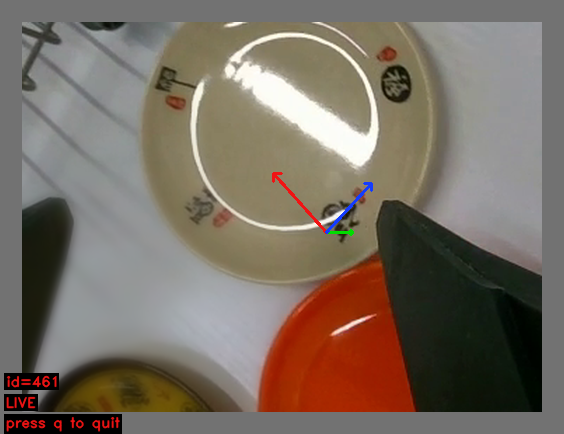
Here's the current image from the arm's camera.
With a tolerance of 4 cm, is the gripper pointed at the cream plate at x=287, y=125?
no
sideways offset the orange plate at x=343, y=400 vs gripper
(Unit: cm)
Just about 5.3 cm to the right.
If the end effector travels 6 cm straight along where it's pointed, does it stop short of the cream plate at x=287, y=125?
yes
